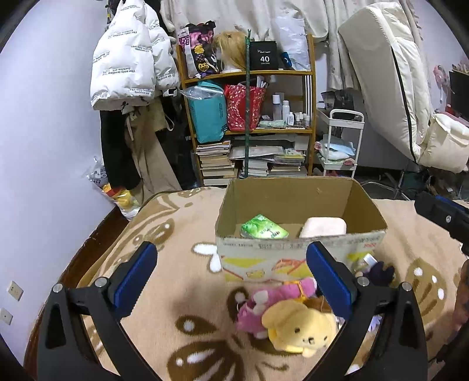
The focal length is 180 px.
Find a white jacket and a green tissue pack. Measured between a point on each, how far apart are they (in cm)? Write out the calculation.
White jacket: at (129, 64), depth ≈ 49.4 cm
Green tissue pack: at (264, 230), depth ≈ 30.9 cm
Offset across the image ≈ 72.9 cm
Depth offset = 49.4 − 30.9 = 18.5 cm
Distance = √(offset across the image² + depth offset²) = √(72.9² + 18.5²) = 75.2 cm
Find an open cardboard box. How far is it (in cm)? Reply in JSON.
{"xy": [293, 249], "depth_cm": 20.4}
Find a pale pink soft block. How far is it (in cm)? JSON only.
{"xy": [324, 227], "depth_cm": 26.9}
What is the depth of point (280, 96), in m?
0.909
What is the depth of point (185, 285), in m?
0.266
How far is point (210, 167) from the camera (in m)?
1.063
